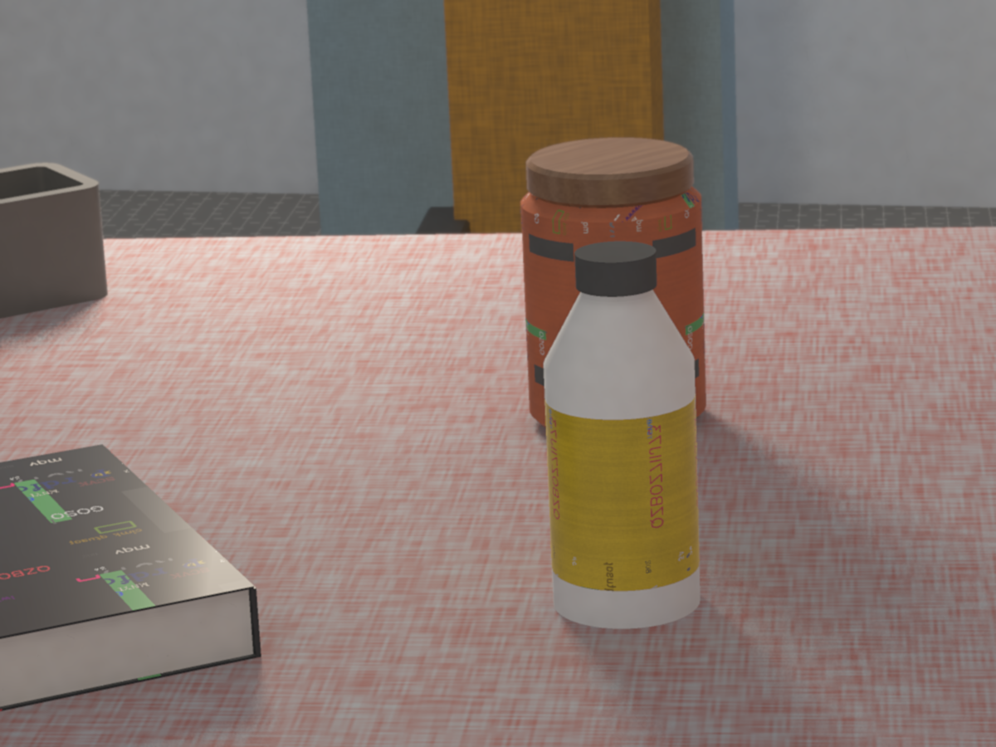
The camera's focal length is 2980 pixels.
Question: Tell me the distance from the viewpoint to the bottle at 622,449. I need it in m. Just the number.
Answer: 1.09

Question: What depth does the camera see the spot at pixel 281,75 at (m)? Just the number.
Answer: 4.82

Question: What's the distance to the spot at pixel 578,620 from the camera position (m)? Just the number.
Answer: 1.12

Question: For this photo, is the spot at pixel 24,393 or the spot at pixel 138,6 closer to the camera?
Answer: spot at pixel 24,393

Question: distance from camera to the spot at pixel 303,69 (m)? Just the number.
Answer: 4.81

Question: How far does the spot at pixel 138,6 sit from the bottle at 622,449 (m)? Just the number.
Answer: 3.86

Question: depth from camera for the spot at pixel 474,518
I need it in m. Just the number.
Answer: 1.23

